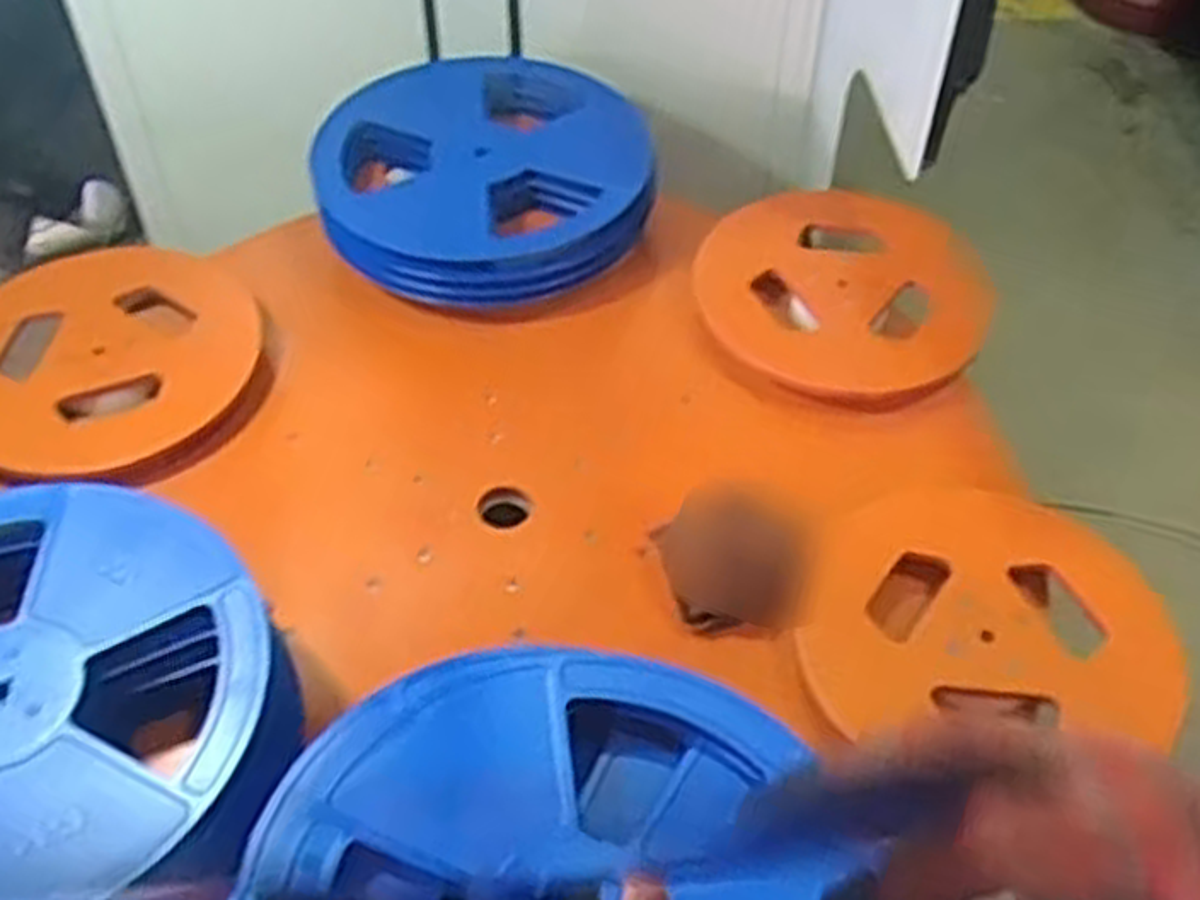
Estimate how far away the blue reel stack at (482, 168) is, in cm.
118.0
